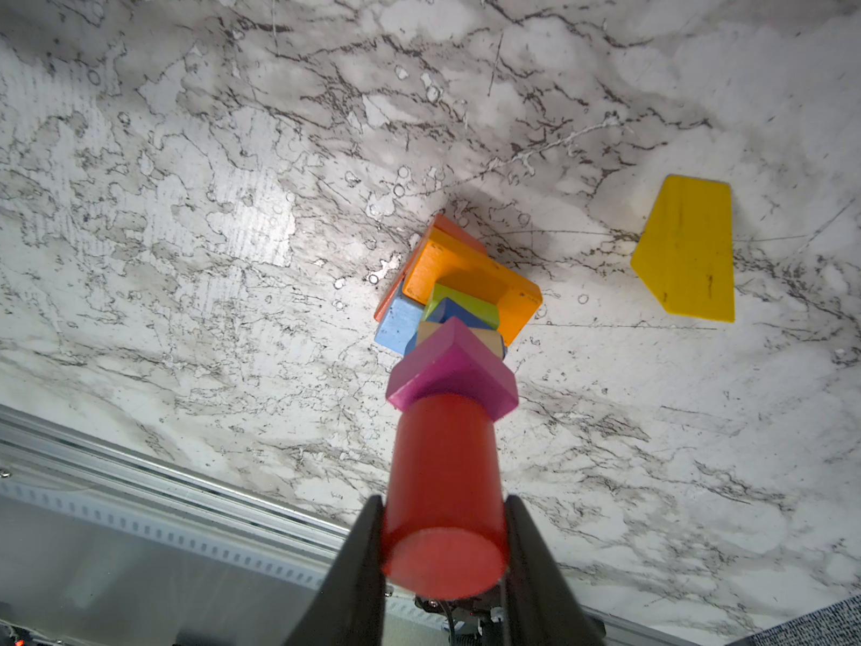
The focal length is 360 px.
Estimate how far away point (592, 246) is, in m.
0.176
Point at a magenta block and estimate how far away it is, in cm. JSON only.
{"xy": [452, 364], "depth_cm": 10.1}
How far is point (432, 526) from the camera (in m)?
0.072
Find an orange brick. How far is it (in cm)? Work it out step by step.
Location: (448, 263)
Opposite edges: (416, 258), (527, 321)
Size in the image = √((527 - 416)² + (321 - 258)²) = 128 px
Real size ≈ 5.7 cm
Distance = focal length × real size / size in the image = 360 × 5.7 / 128 = 16.0 cm
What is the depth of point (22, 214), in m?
0.188
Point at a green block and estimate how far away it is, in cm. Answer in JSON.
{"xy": [484, 310], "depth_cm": 15.4}
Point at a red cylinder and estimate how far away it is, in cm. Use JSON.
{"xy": [445, 534], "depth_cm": 7.2}
